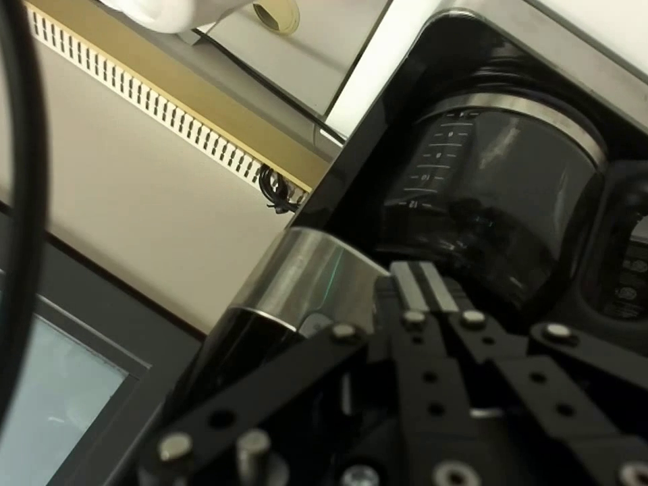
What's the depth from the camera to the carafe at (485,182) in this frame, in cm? around 27.9 cm
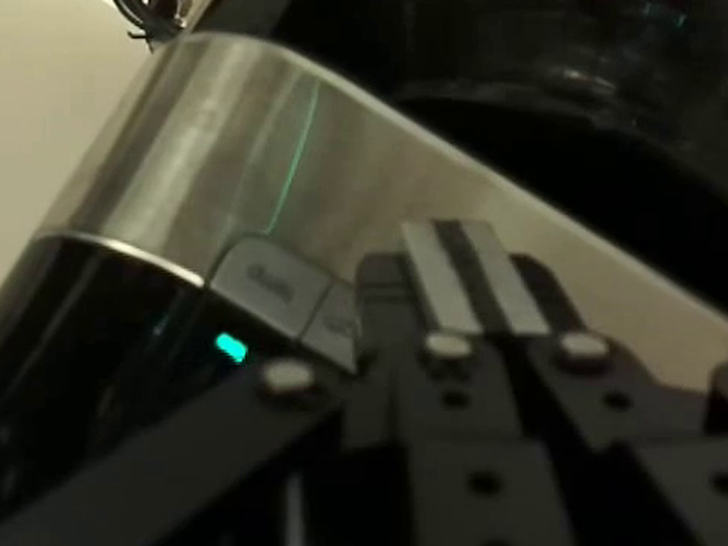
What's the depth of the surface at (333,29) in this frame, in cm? around 28.1 cm
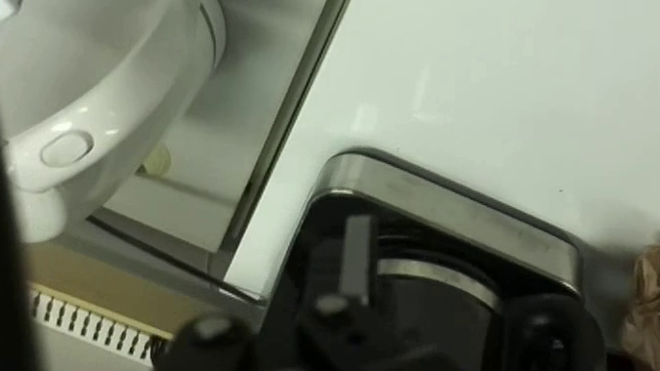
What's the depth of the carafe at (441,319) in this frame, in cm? around 43.3 cm
